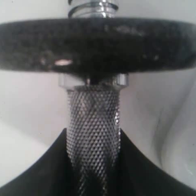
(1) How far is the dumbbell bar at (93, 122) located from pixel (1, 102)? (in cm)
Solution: The segment joining the dumbbell bar at (93, 122) and pixel (1, 102) has a length of 10.4 centimetres.
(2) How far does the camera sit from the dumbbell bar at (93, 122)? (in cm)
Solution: The distance from the camera to the dumbbell bar at (93, 122) is 8.4 centimetres.
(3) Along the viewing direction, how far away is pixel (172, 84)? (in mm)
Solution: The estimated depth of pixel (172, 84) from the camera is 150 millimetres.
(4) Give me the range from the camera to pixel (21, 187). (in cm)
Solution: The camera sees pixel (21, 187) at a depth of 6.6 centimetres.
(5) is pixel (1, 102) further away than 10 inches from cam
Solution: no
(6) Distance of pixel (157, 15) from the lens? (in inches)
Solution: Relative to the camera, pixel (157, 15) sits at a depth of 5.7 inches.
